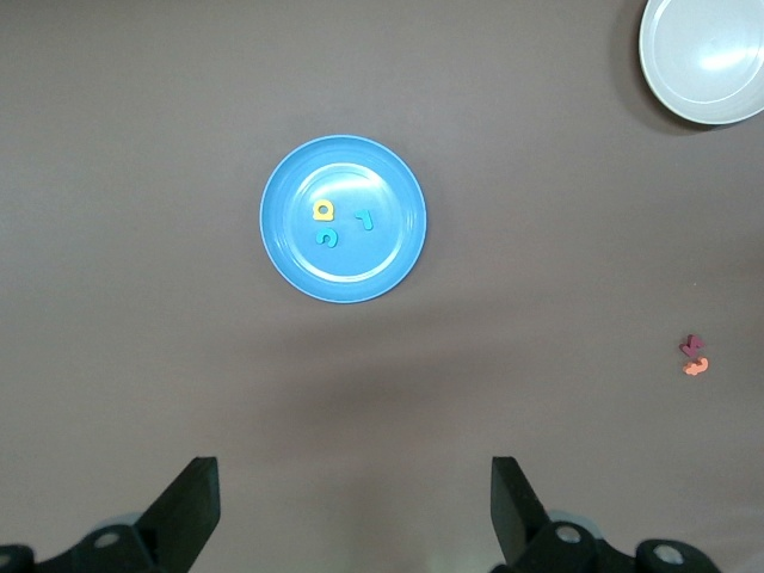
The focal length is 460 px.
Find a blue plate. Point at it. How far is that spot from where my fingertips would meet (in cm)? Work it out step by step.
Where the fingertips would meet: at (356, 466), depth ~ 16.4 cm
Blue plate: at (343, 214), depth ~ 56.2 cm
Ahead = object depth - fingertip depth = 56.2 - 16.4 = 39.8 cm
Right of the fingertips ~ -4.1 cm
Down from the fingertips ~ -15.6 cm
Distance = sqrt(ahead**2 + right**2 + down**2) = sqrt(39.8**2 + (-4.1)**2 + (-15.6)**2) = 42.9 cm
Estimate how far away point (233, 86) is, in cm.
54.0
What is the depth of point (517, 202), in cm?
57.4
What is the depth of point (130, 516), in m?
0.63
